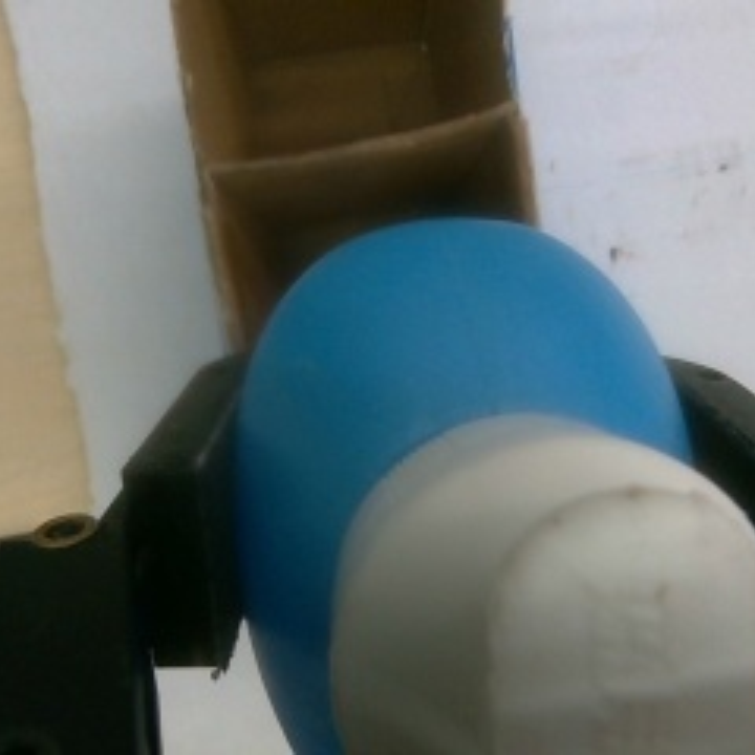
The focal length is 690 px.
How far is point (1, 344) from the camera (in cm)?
38.2
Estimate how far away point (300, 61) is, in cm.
36.0
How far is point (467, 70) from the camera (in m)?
0.269
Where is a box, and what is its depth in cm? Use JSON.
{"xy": [353, 117], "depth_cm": 36.3}
